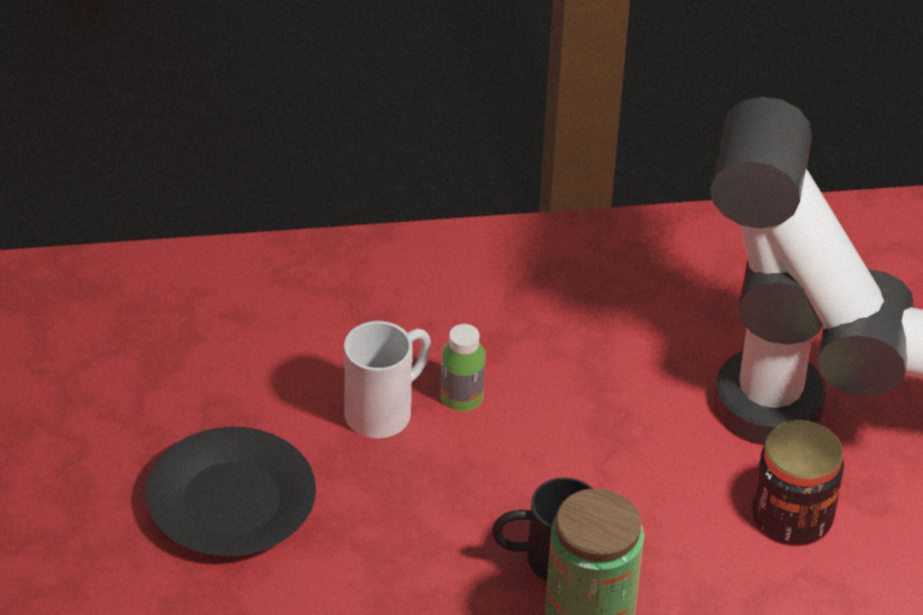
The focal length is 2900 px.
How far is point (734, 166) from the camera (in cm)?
274.2
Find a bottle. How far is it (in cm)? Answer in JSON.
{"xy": [462, 369], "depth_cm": 297.1}
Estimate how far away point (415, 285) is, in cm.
314.2
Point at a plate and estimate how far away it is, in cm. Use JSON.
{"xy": [231, 491], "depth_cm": 292.6}
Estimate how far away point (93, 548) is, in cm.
287.5
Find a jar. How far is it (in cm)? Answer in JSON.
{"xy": [594, 555], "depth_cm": 269.9}
